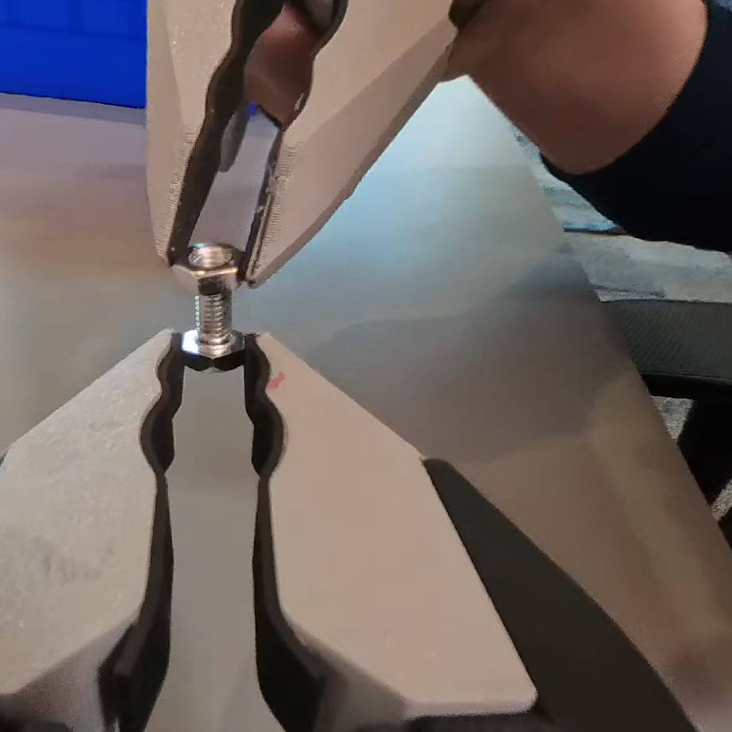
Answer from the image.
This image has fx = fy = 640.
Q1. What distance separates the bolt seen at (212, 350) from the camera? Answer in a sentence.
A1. The bolt seen at (212, 350) appears at a camera distance of 13.3 centimetres.

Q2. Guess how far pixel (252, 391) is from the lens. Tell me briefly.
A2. Along the camera's viewing axis, pixel (252, 391) is 11.8 centimetres out.

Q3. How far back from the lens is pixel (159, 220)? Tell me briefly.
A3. Along the camera's viewing axis, pixel (159, 220) is 12.8 centimetres out.

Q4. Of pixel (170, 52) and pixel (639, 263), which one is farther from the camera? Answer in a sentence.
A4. Depth comparison of pixel (639, 263) and pixel (170, 52): the farther is pixel (639, 263).

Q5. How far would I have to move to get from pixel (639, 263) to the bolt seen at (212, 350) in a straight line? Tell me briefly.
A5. Straight-line distance, pixel (639, 263) to the bolt seen at (212, 350): 218.2 centimetres.

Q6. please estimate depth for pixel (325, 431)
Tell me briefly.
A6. From the lens, pixel (325, 431) is about 10.1 centimetres away.

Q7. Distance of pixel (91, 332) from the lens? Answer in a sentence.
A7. In this image, the depth of pixel (91, 332) is roughly 27.5 centimetres.

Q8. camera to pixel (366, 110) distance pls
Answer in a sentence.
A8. From the look of it, pixel (366, 110) is 13.2 centimetres from the camera.

